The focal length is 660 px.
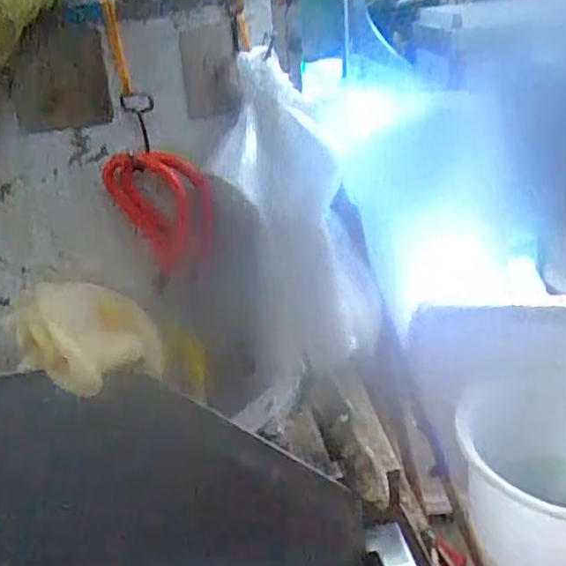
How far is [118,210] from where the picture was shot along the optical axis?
1.761 ft

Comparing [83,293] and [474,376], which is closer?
[83,293]

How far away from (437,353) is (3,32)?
1.073m

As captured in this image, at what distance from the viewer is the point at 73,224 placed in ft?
1.729

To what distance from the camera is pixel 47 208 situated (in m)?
0.515

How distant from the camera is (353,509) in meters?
0.633

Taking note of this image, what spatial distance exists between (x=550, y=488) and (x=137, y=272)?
3.658 ft

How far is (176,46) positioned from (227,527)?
1.419ft

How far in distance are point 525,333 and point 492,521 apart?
1.281 ft

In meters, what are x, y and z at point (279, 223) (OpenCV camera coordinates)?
(-0.004, -0.070, 0.777)

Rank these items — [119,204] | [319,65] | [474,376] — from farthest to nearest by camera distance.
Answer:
[474,376] → [319,65] → [119,204]

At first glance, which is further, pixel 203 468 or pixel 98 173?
pixel 203 468

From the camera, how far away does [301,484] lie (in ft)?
2.011

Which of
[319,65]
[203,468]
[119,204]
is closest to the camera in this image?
[119,204]

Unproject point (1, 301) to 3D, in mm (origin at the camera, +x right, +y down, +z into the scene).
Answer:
(-235, 16, 542)

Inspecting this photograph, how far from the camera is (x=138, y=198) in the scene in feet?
1.743

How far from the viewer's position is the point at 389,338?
1.295 metres

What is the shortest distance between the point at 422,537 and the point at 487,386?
0.665m

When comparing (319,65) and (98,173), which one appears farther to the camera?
(319,65)

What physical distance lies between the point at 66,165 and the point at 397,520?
0.481m

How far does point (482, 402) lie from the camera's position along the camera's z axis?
1.396 m

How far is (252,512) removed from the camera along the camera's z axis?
62.0cm

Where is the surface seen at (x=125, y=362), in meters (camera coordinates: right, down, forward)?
(-0.122, 0.062, 0.508)
